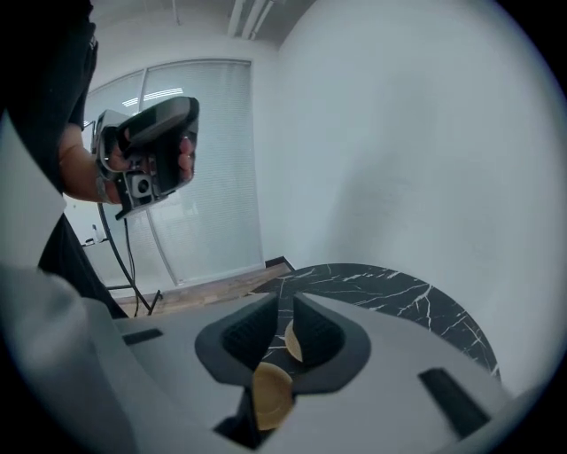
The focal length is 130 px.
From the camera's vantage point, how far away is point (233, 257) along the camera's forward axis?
1.448m

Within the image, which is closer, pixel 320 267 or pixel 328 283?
pixel 328 283

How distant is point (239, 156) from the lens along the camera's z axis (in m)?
1.159

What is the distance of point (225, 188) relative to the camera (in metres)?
1.199

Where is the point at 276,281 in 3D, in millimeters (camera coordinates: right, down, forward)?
(-32, 194, 454)

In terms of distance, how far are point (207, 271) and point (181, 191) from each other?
90.4cm

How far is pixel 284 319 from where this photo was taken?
31.4 centimetres

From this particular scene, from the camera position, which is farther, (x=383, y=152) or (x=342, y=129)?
(x=342, y=129)

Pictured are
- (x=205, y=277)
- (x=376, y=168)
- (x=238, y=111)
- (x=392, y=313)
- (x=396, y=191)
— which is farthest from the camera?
(x=205, y=277)

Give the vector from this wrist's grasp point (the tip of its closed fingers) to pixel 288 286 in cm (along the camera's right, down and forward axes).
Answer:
(1.6, 14.9, 32.2)

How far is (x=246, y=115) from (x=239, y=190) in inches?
29.36

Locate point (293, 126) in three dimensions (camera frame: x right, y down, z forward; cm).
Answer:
(6.5, -82.5, 94.5)

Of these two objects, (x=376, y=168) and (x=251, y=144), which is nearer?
(x=376, y=168)

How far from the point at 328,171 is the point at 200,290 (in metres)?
1.667

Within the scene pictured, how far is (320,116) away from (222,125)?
35.30 inches

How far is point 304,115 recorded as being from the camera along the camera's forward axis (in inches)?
31.75

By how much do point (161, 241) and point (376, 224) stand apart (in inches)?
69.27

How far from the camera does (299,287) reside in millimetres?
422

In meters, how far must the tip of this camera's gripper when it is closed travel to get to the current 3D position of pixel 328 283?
0.389

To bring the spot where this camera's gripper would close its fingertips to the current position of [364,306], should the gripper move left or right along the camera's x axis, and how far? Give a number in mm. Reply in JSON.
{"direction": "right", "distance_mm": 239}

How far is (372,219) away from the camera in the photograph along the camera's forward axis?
1.837ft

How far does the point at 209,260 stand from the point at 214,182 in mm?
832

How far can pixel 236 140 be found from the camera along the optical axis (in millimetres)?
1096

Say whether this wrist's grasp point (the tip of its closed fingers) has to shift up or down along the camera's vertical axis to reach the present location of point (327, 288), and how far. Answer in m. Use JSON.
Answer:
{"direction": "down", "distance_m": 0.152}

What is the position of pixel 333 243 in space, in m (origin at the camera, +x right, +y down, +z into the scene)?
(0.311, 0.107, 0.838)

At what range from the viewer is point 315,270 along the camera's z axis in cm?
50.8

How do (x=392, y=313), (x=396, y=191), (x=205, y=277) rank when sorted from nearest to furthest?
(x=392, y=313) → (x=396, y=191) → (x=205, y=277)
